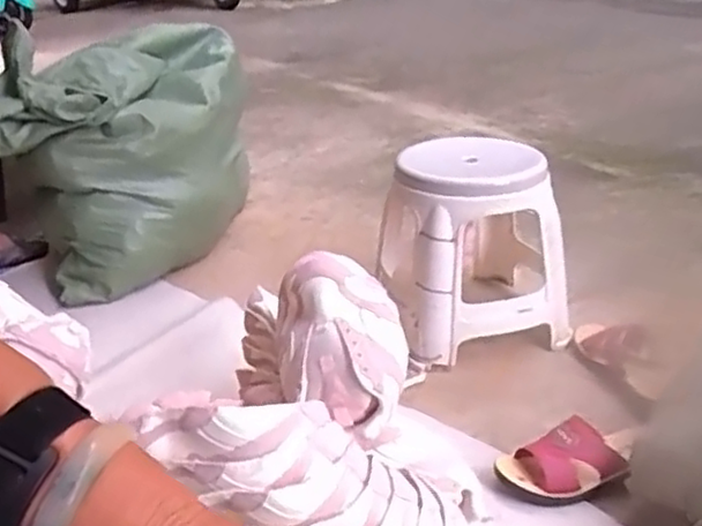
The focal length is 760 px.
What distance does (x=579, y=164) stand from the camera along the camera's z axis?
2.282 meters

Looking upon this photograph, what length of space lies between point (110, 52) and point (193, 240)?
1.393ft

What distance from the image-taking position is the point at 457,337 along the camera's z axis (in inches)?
48.15

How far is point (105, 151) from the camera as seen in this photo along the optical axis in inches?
54.56

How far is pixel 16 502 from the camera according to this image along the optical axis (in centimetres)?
28.3

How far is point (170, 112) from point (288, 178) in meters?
0.698

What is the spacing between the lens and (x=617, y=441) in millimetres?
1015

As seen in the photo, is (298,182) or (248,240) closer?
(248,240)

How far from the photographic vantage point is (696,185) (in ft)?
6.320

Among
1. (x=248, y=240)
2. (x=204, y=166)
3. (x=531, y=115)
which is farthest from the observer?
(x=531, y=115)

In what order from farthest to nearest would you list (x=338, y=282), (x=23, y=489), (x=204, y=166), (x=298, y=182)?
1. (x=298, y=182)
2. (x=204, y=166)
3. (x=338, y=282)
4. (x=23, y=489)

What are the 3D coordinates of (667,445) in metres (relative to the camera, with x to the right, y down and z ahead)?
(0.390, 0.225, 0.942)

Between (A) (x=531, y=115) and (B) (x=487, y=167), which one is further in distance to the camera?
(A) (x=531, y=115)

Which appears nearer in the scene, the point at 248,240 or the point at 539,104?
the point at 248,240

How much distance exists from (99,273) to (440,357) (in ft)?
2.294

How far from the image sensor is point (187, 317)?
1454mm

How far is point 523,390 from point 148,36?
42.94 inches

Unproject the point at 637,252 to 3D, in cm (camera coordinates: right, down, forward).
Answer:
(67.0, -2.6, 178.8)

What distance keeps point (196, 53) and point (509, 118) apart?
135.1cm

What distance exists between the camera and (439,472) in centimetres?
85.6

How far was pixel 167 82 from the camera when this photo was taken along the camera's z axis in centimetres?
162.0

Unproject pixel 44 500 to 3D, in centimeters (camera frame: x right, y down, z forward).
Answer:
(-11.3, 8.7, 27.7)

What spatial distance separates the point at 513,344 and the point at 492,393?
0.131 m
